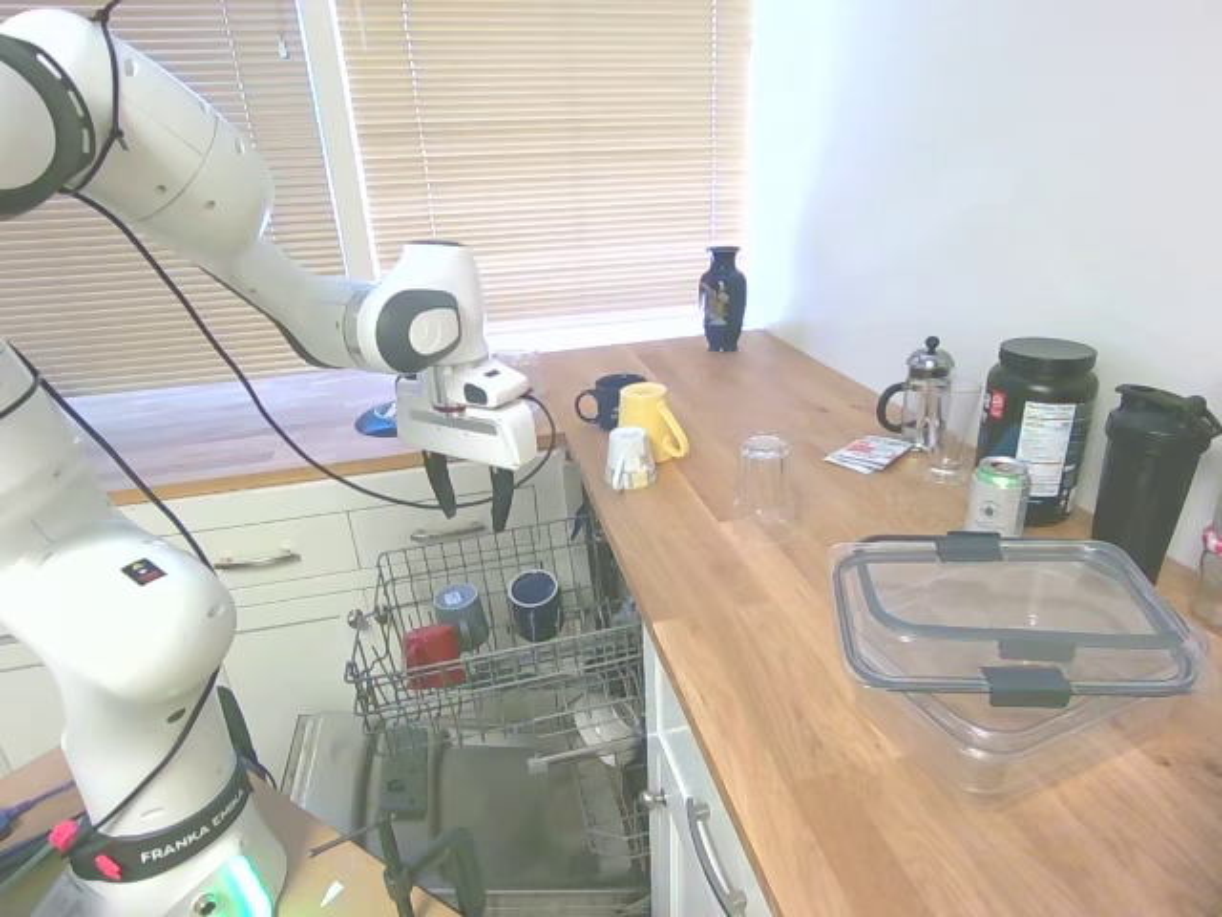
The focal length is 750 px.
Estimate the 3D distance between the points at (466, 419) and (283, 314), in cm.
22.6
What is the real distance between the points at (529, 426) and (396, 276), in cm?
22.0
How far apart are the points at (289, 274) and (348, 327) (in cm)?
8.3
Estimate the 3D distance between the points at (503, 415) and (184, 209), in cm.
37.2
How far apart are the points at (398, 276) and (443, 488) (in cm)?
29.7
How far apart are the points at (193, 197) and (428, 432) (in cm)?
41.7
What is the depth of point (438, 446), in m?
0.917
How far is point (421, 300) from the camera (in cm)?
74.8
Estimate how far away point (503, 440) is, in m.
0.855
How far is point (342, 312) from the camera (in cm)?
75.1
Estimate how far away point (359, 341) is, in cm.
74.3
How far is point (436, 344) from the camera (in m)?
0.771
